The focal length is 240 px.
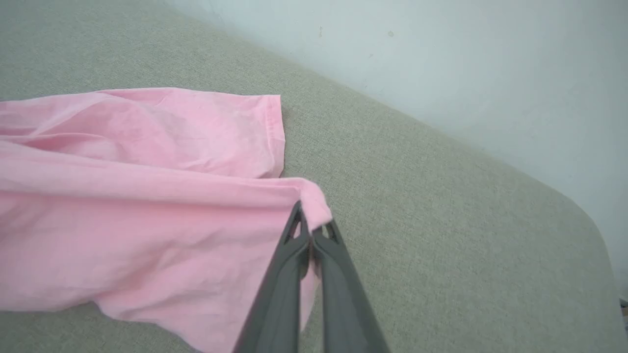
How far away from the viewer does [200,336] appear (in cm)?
16.5

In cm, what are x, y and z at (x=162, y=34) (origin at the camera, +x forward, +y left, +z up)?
(34.6, 21.9, 20.6)

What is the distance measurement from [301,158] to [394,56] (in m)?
0.301

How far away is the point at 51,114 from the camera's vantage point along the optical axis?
0.727 feet

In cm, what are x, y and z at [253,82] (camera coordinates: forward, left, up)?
(32.4, 7.9, 12.5)

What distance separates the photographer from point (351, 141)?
30.1cm

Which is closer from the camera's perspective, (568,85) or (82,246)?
(82,246)

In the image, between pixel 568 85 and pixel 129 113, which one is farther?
pixel 568 85

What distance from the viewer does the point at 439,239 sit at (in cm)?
25.3

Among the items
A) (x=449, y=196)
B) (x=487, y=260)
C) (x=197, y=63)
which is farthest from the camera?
(x=197, y=63)

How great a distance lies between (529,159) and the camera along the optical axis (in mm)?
459

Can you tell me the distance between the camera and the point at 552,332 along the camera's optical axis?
0.756 ft

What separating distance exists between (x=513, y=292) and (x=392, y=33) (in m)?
0.403

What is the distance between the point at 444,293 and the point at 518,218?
6.55 inches

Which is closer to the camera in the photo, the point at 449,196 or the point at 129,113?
the point at 129,113

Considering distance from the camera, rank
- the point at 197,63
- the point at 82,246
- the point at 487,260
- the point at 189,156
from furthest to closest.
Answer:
1. the point at 197,63
2. the point at 487,260
3. the point at 189,156
4. the point at 82,246

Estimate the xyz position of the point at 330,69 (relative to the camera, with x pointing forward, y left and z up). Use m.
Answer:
(0.510, -0.040, 0.222)

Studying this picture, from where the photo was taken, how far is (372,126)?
0.329m

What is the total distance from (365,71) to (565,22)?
29.3 centimetres

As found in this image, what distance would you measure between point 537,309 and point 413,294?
148mm

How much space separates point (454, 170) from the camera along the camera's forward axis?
0.317 m

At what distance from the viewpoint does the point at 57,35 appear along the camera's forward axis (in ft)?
1.010

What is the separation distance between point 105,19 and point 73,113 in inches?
9.09
